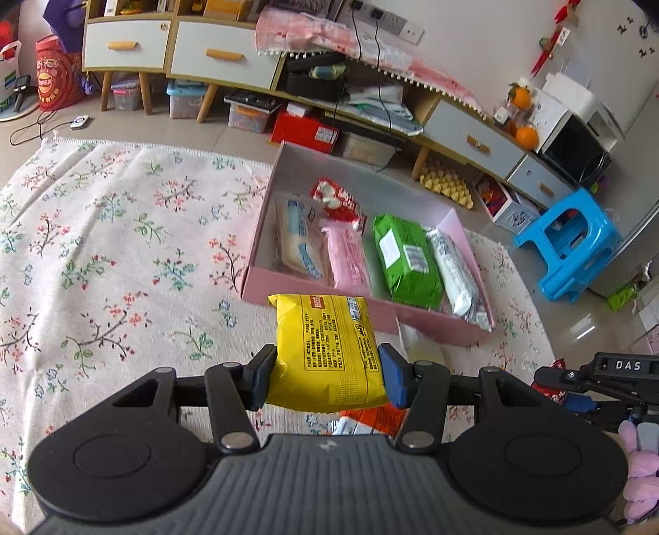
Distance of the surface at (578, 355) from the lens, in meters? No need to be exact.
0.97 m
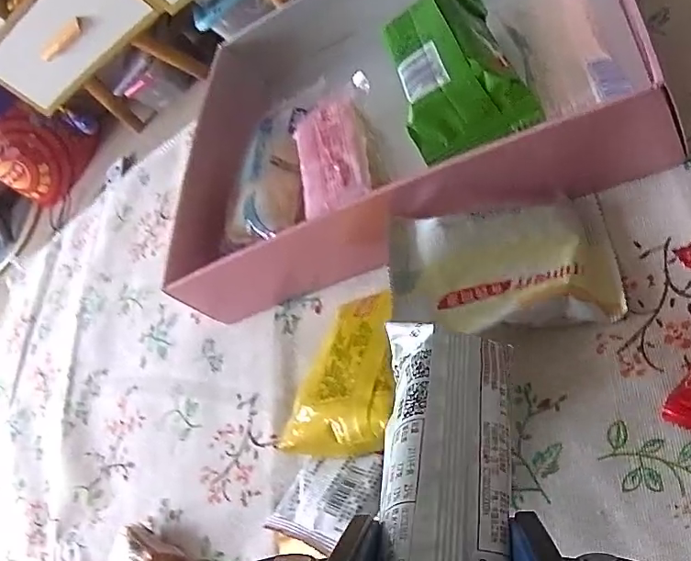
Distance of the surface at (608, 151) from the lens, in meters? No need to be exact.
0.24 m
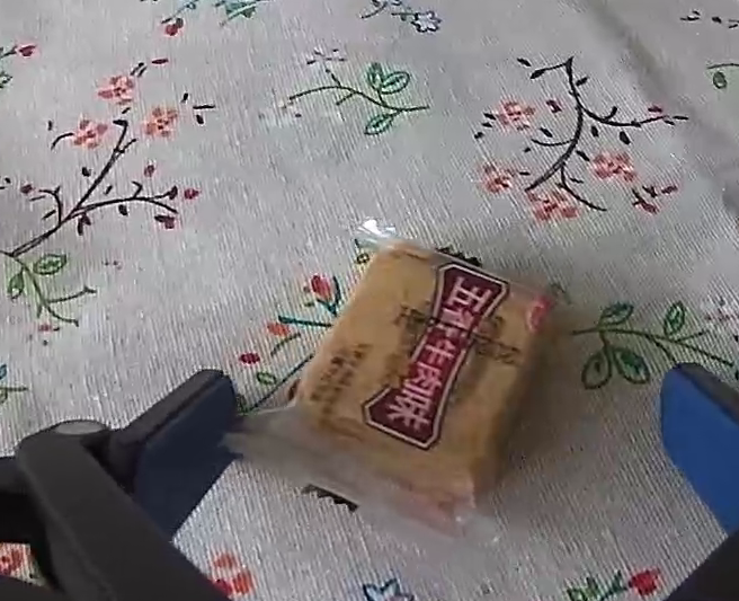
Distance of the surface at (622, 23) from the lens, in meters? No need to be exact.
0.22 m
